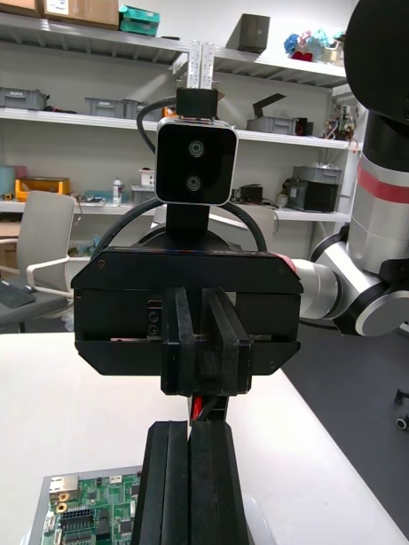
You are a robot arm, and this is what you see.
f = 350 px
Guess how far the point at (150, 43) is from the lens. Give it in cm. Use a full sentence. The point at (150, 43) appears at a camera distance of 230.3 cm.
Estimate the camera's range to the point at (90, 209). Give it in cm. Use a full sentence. The estimated depth of the point at (90, 209) from the camera is 256.3 cm.
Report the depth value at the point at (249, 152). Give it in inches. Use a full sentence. The depth of the point at (249, 152) is 126.1 in.
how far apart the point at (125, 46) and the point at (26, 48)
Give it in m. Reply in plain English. Straight-line distance, the point at (125, 46) to the point at (26, 48): 0.798 m.
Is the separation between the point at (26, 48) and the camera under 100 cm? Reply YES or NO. NO
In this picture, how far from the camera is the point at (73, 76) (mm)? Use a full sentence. The distance from the camera to the point at (73, 76) is 2661 mm.
